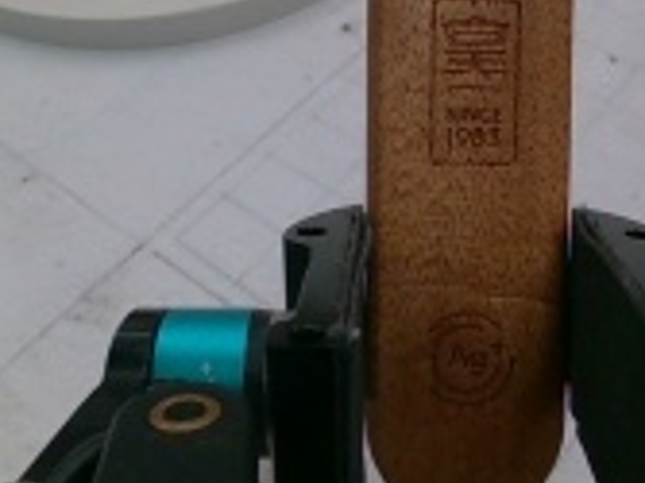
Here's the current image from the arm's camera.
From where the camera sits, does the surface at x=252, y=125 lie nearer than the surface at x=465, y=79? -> No
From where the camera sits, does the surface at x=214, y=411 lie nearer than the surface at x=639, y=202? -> Yes
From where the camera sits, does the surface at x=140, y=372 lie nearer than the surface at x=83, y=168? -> Yes
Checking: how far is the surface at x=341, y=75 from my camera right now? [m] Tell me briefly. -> Maybe 0.273m.
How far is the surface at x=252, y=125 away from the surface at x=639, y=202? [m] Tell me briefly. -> Looks like 0.118m.
